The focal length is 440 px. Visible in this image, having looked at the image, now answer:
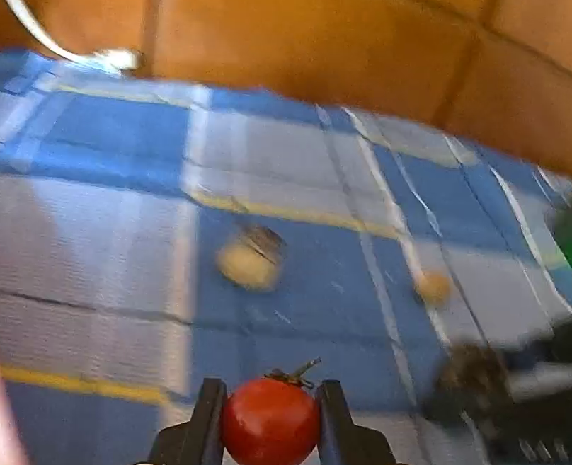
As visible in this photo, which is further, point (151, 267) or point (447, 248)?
point (447, 248)

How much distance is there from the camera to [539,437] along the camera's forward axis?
0.135 m

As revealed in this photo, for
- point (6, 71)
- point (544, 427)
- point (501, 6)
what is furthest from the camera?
point (501, 6)

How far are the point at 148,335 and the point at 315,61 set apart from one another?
1.297 ft

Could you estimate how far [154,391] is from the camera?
7.45 inches

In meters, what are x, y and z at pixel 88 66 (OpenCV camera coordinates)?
(-0.223, -0.197, 0.440)

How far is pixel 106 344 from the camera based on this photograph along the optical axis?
20.0 centimetres

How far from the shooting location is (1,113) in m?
0.338

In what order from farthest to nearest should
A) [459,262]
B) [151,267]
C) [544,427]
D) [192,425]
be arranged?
[459,262], [151,267], [544,427], [192,425]

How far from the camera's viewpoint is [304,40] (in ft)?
1.553

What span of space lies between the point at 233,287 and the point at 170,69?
1.085 feet

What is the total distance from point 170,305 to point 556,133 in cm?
64.7

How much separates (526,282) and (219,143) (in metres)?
0.304

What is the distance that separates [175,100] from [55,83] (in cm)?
13.5

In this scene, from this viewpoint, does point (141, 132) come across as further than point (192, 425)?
Yes

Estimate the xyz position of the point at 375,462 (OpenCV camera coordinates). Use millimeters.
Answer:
(19, 46, 79)

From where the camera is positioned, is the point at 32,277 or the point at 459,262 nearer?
the point at 32,277

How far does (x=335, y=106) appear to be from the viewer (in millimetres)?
534

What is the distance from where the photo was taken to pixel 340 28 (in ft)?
1.536

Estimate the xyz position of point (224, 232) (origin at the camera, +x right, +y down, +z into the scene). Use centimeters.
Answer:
(-4.1, 0.0, 29.1)

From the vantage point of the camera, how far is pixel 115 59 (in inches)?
16.73

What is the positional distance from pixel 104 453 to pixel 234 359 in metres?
0.084

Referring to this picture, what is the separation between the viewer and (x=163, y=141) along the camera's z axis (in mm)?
354
